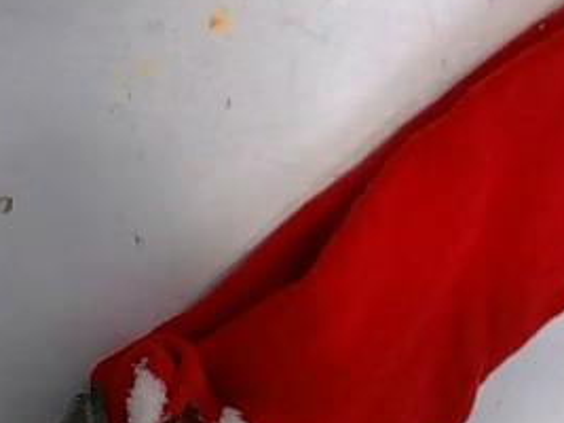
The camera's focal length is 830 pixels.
Prompt: The spot at (138, 352) closer than the spot at (501, 326)?
Response: Yep

Prompt: Compute the depth of the spot at (298, 168) in camera coordinates.
Response: Approximately 15.4 cm

Prompt: Give the depth of the spot at (195, 402) relative to the camera.
Response: Approximately 14.0 cm

Prompt: Can you tell if the spot at (89, 314) is more than 30 cm away from the camera?
Response: Nope

